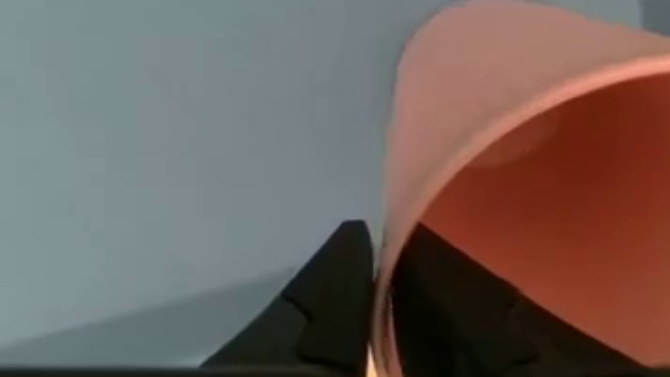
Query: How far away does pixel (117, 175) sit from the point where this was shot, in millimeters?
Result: That's 193mm.
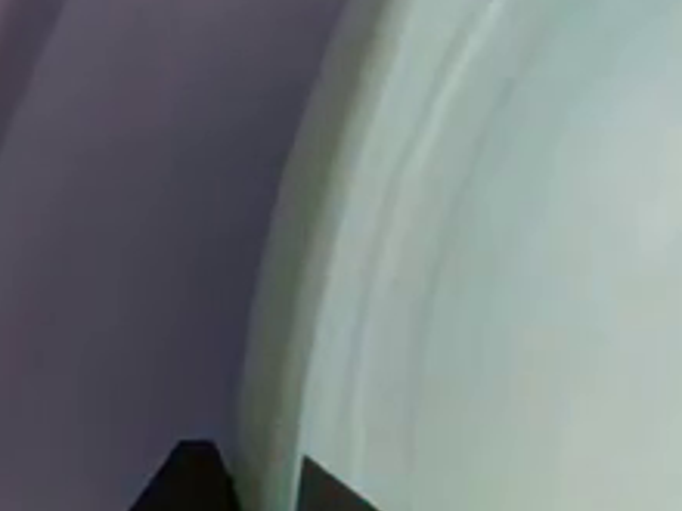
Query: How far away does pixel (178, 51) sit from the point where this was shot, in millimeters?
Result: That's 137mm.
